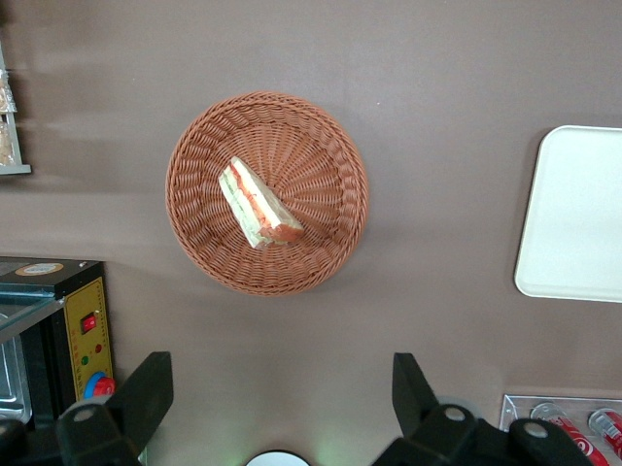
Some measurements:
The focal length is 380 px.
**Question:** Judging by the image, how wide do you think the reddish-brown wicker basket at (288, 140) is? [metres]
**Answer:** ~0.291 metres

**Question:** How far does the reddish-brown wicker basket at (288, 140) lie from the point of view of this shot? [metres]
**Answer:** ~0.561 metres

